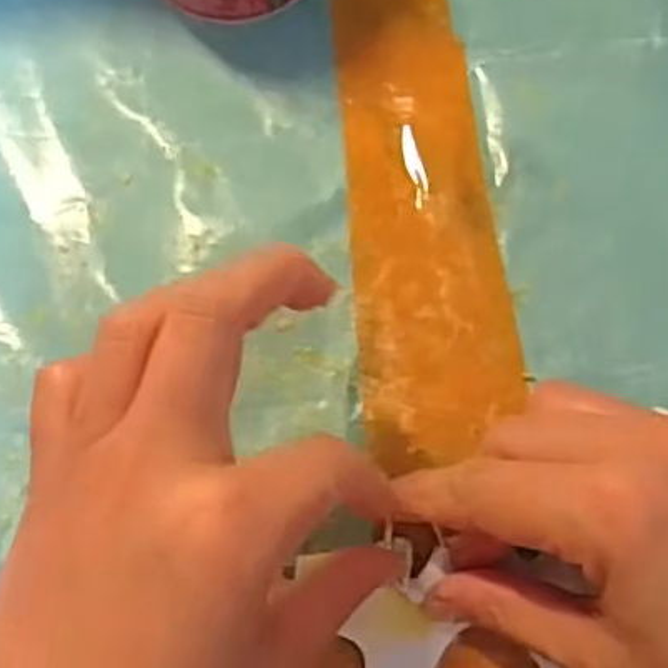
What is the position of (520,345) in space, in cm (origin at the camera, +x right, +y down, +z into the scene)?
(6.0, 0.4, 30.3)

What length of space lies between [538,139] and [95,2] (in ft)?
0.518

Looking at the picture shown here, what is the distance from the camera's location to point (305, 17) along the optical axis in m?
0.332

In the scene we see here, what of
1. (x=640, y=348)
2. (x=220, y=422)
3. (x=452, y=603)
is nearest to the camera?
(x=220, y=422)

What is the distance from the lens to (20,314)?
1.022 feet

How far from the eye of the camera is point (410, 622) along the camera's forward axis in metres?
0.282

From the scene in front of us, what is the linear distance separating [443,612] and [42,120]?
205mm

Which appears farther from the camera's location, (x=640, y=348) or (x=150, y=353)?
(x=640, y=348)

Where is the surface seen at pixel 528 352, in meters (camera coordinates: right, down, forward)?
(0.062, 0.006, 0.304)

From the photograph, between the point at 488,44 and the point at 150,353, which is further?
the point at 488,44

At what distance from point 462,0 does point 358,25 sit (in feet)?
0.124

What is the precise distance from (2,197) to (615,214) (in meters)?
0.201

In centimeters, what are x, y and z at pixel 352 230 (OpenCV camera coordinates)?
(0.6, -3.4, 31.3)

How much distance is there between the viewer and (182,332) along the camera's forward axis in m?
0.218

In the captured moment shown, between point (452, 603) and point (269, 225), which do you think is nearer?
point (452, 603)

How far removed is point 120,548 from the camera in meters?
0.205

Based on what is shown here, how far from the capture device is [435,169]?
0.318 m

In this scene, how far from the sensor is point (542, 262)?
30.9 cm

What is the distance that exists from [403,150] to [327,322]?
0.210ft

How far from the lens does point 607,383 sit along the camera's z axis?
11.79 inches

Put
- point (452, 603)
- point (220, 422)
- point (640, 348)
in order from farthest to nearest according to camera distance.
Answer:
point (640, 348)
point (452, 603)
point (220, 422)

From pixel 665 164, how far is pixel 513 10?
76 millimetres

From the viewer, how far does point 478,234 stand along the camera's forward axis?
1.026ft
